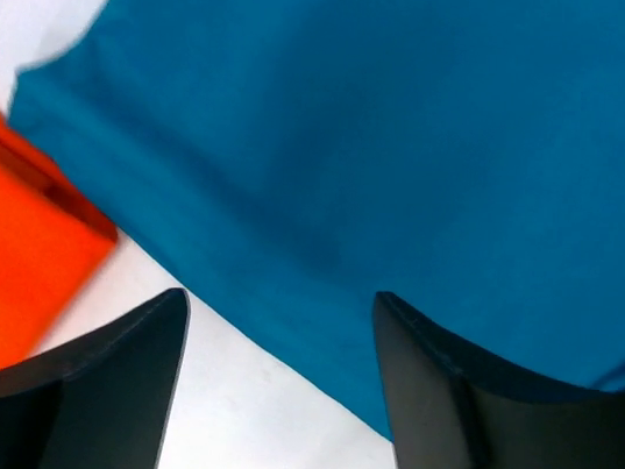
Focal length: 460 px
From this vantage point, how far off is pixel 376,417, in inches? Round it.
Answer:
10 inches
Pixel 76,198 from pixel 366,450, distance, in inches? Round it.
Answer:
8 inches
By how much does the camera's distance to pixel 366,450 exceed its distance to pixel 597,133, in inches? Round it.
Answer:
3 inches
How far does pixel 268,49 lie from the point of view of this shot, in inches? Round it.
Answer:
7 inches
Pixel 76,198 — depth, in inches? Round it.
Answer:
8 inches
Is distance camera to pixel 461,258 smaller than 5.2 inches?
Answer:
no
